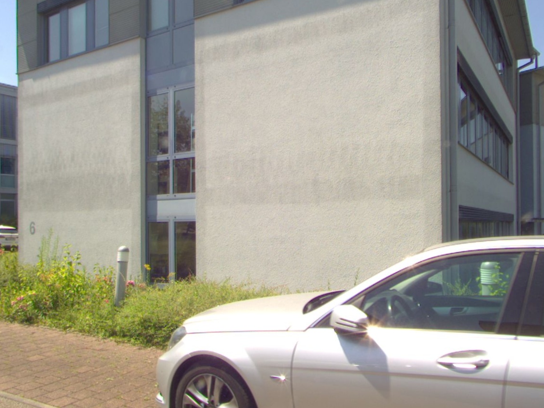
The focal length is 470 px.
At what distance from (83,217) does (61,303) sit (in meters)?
6.95

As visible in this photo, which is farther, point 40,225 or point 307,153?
point 40,225

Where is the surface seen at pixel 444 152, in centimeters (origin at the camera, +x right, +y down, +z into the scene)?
(309, -88, 847)

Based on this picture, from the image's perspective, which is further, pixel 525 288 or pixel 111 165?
pixel 111 165

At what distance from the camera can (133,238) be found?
12.5m

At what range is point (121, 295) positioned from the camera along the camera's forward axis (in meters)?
6.93

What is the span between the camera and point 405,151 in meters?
8.73

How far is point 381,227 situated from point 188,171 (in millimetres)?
5990

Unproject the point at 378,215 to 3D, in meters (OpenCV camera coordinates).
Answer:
(2.03, 0.22, 8.99)

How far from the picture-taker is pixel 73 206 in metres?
13.9

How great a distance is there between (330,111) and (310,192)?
162 centimetres

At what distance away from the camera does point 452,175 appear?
28.6 feet

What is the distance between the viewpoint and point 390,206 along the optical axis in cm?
889

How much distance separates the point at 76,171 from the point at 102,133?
1.49 meters

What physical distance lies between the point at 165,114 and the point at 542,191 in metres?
19.5

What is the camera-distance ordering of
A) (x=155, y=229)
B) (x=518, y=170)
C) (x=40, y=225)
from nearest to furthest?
(x=155, y=229), (x=40, y=225), (x=518, y=170)

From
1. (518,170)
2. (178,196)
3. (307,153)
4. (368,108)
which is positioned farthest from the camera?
(518,170)

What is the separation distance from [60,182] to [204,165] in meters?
5.67

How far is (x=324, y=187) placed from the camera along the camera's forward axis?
9.61m

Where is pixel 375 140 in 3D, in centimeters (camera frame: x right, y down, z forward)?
(197, -117, 904)

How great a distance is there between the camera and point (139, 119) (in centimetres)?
1252

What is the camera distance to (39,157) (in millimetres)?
14898
